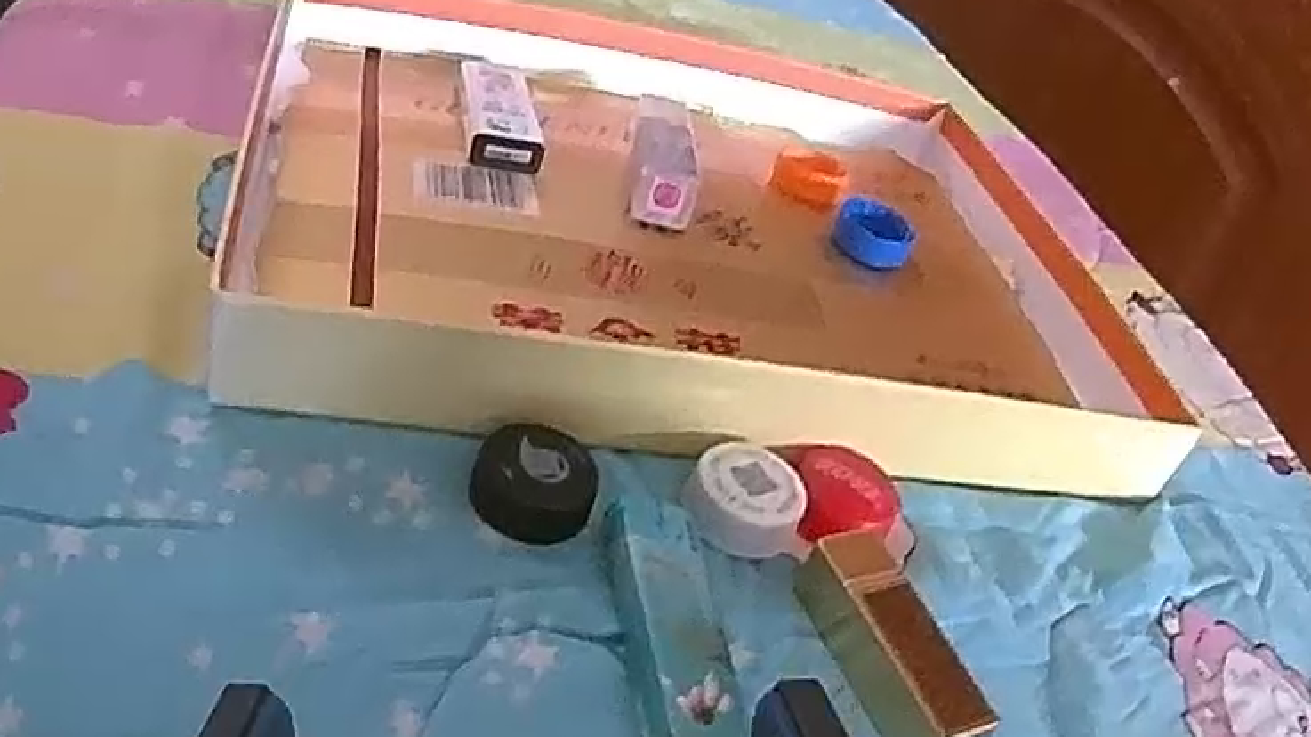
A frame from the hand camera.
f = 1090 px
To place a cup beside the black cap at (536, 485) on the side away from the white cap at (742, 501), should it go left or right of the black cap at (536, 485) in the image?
Left.
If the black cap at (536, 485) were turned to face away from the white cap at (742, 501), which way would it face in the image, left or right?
Left.
